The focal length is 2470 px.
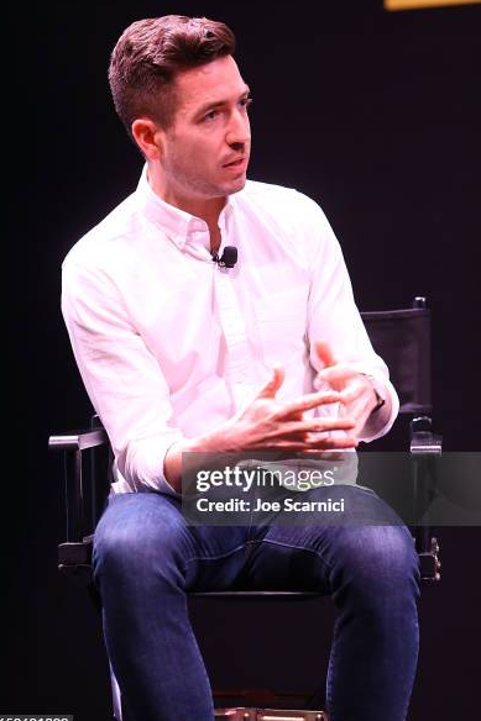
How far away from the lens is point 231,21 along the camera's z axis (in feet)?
20.8

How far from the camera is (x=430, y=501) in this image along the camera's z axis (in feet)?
15.5

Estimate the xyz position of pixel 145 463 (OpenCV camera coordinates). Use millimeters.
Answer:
(-178, 193, 4617)

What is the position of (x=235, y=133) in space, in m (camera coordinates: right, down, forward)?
(-0.01, -0.45, 4.85)

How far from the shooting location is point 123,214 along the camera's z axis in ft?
16.9

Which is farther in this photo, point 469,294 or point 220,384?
point 469,294

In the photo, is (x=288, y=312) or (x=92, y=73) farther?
(x=92, y=73)

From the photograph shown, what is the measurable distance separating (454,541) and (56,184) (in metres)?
1.42

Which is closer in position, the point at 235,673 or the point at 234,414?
the point at 234,414

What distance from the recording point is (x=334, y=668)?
14.0ft

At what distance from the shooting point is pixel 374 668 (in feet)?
13.7

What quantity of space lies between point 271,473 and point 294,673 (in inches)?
74.7

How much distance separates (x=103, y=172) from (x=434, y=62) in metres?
0.99

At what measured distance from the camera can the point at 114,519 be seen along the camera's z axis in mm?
4433

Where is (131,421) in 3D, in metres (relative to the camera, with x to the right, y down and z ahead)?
(-0.21, 0.12, 4.77)

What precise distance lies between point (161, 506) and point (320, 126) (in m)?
2.01

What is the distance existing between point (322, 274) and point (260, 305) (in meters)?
0.17

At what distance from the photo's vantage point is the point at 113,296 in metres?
4.95

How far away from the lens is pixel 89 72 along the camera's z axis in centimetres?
652

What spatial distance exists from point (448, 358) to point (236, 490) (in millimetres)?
1675

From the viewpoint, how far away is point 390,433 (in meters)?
6.44
